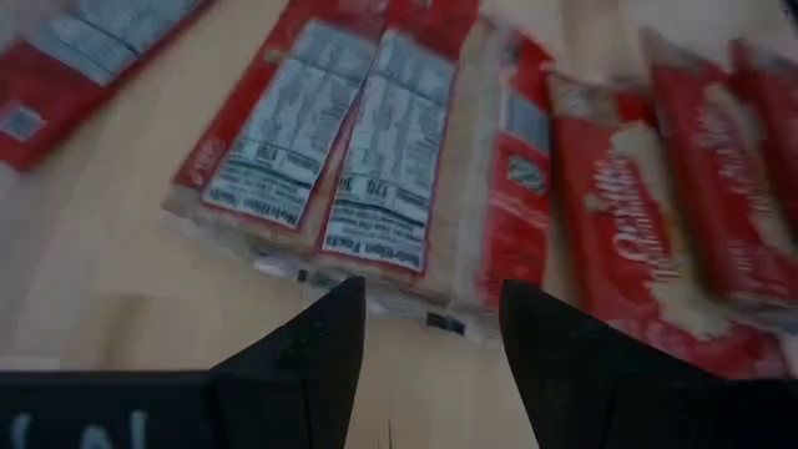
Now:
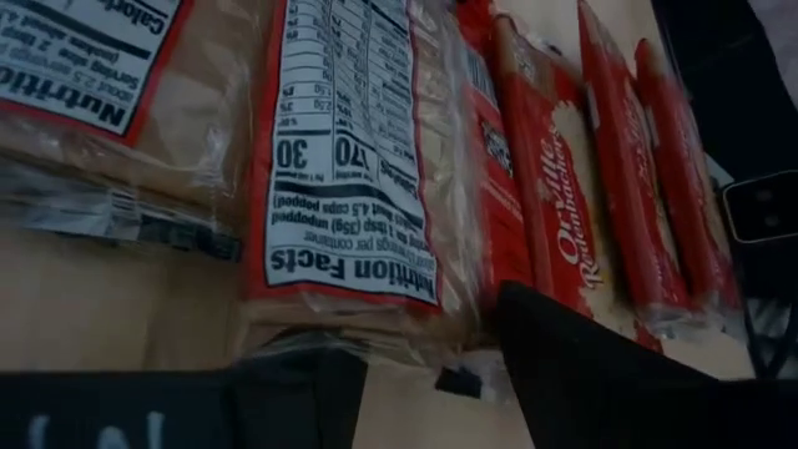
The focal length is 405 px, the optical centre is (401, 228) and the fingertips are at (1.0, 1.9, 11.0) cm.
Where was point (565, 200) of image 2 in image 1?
[628, 208]
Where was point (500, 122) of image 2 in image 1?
[546, 154]
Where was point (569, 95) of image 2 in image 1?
[637, 116]
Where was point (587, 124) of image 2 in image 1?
[660, 137]
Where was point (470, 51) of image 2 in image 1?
[520, 108]
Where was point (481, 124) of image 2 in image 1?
[508, 157]
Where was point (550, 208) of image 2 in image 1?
[605, 216]
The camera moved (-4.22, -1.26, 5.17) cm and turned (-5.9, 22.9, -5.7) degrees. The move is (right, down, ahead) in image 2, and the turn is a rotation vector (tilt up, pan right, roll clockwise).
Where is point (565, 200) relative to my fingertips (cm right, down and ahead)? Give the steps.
Same point in image 1: (628, 208)
Lens distortion: small
Without the rotation = (628, 208) rotated by (5.9, -22.9, 5.7) degrees = (450, 183)
Shift in x = 450 - 565 = -115 px
Pixels from centre = 450 - 401 = 49 px
Depth = (focal length * move right - pixels from centre * move ahead) / shift = (405 * (-4.22) - 49 * 5.17) / (-115) = (-1709.1 - 253.33) / (-115) = -1962.43 / (-115) = 17.1 cm
Right of the camera = (x - centre x) * depth / focal length = (565 - 401) * 17.1 / 405 = 6.9 cm
Down from the camera = (y - centre y) * depth / focal length = (200 - 228) * 17.1 / 405 = -1.2 cm
Offset = (right, down, depth) - fingertips = (6.9, -1.2, 17.1) - (1.0, 1.9, 11.0) = (5.9, -3.1, 6.1) cm
Between the fingers? no
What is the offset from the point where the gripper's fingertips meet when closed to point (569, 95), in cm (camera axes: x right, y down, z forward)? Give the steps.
Same point in image 1: (637, 116)
Lens distortion: small
Without the rotation = (637, 116) rotated by (5.9, -22.9, 5.7) degrees = (467, 102)
Shift in x = 467 - 569 = -102 px
Pixels from centre = 467 - 401 = 66 px
Depth = (focal length * move right - pixels from centre * move ahead) / shift = (405 * (-4.22) - 66 * 5.17) / (-102) = (-1709.1 - 341.22) / (-102) = -2050.32 / (-102) = 20.1 cm
Right of the camera = (x - centre x) * depth / focal length = (569 - 401) * 20.1 / 405 = 8.3 cm
Down from the camera = (y - centre y) * depth / focal length = (95 - 228) * 20.1 / 405 = -6.6 cm
Offset = (right, down, depth) - fingertips = (8.3, -6.6, 20.1) - (1.0, 1.9, 11.0) = (7.3, -8.5, 9.1) cm
Between the fingers? no
